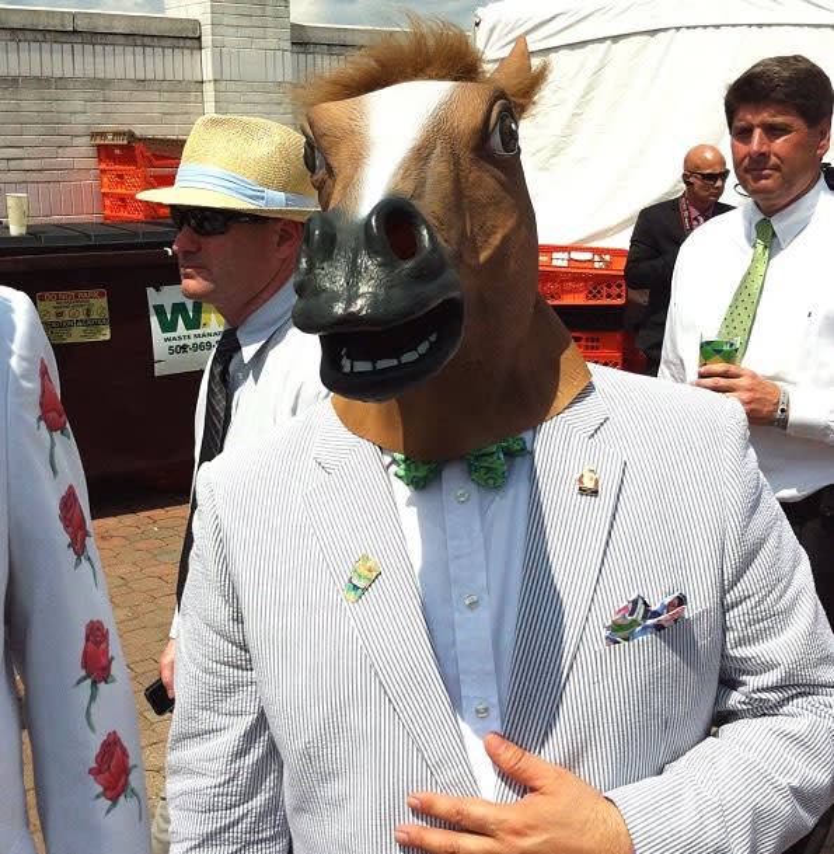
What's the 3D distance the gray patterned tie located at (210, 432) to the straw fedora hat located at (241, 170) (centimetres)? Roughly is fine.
Approx. 40 cm
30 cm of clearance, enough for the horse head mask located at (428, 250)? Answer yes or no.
Yes
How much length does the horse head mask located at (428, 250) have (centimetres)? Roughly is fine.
Approx. 39 cm
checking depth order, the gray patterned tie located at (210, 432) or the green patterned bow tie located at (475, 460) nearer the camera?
The green patterned bow tie
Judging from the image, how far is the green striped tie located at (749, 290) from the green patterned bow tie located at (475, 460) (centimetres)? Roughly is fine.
Approx. 107 cm
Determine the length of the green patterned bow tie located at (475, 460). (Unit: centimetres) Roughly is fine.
Approx. 12 cm
